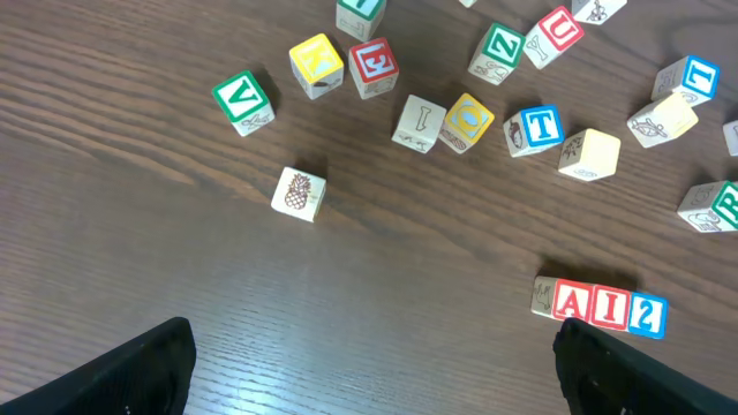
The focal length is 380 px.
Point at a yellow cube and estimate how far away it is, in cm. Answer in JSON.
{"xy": [467, 121], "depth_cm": 27.8}
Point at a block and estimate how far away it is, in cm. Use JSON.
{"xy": [239, 93], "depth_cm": 26.0}
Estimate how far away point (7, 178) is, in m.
0.27
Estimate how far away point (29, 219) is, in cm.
26.4
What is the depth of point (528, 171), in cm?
31.1
